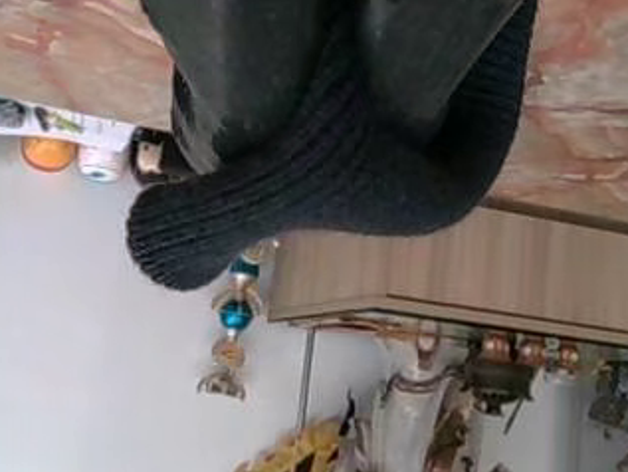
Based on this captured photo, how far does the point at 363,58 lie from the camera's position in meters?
0.070

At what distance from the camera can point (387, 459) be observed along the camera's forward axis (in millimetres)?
1458

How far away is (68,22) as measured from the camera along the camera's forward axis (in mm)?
592

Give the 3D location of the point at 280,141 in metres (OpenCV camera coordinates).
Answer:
(-0.003, -0.009, 0.073)

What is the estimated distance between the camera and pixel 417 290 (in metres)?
1.085

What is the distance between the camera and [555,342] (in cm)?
122.6

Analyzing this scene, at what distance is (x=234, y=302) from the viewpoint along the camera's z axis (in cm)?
155.0

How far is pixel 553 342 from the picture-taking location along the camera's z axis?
1226 mm

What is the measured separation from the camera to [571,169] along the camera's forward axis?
2.847 feet

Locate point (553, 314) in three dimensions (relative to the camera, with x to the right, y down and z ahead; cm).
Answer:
(34.6, 11.3, 115.0)

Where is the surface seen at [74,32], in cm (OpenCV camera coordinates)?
(-19.0, -16.1, 61.3)

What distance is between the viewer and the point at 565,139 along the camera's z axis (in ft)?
2.533
